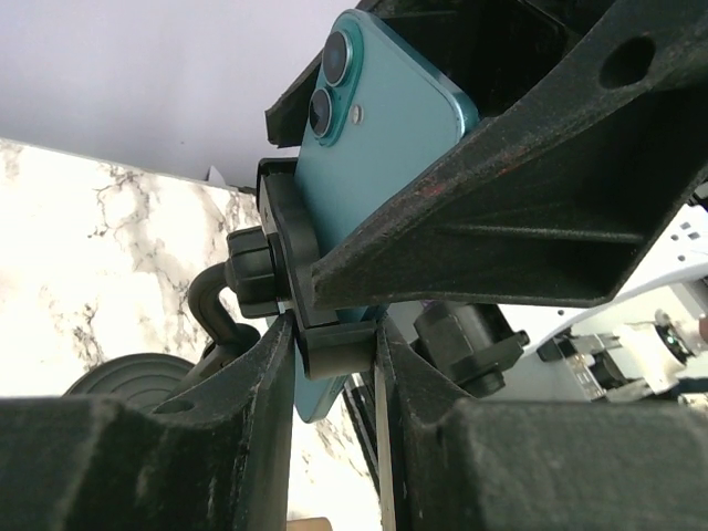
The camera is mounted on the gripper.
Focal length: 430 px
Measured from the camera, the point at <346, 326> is 12.6 centimeters away.
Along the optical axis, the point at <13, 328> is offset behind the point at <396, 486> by 19.6 centimeters.
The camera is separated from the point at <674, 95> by 8.7 centimeters.
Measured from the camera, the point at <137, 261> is 35.3 centimeters away.
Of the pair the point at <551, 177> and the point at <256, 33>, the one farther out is the point at <256, 33>.
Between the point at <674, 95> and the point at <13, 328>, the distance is 34.2 centimeters.
